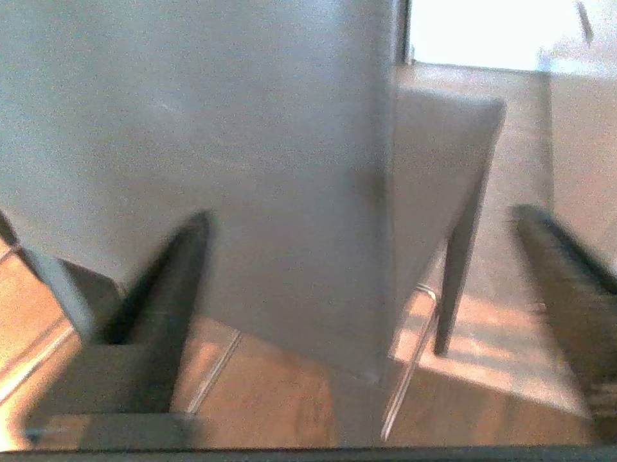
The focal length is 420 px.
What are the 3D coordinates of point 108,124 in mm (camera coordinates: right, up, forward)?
(-102, 55, 219)

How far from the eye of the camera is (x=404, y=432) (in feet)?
2.386

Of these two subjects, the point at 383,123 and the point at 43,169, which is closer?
the point at 383,123

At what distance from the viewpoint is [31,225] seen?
355mm

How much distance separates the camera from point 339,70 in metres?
0.142

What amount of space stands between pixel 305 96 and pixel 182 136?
74mm

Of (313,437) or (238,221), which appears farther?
(313,437)

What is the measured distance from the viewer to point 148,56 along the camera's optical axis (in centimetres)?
17.8

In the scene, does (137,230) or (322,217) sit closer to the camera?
(322,217)

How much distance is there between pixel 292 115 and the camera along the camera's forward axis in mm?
163

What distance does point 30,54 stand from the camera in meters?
0.213

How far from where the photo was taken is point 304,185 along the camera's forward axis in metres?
0.184

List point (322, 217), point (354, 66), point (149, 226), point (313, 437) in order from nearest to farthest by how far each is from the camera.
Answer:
point (354, 66) → point (322, 217) → point (149, 226) → point (313, 437)

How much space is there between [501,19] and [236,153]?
2030 mm

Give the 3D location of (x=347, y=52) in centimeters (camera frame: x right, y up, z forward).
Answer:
(1.3, 6.0, 13.7)

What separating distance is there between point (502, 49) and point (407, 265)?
1958 mm

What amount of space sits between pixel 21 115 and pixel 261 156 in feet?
0.544

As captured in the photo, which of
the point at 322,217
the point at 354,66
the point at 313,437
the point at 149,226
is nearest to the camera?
the point at 354,66

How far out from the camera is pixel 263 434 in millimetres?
751

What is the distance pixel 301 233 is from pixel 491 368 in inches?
29.73

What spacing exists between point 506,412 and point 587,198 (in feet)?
1.360

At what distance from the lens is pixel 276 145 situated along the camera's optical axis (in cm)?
17.7

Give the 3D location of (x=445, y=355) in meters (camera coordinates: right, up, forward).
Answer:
(0.288, -0.261, 0.838)
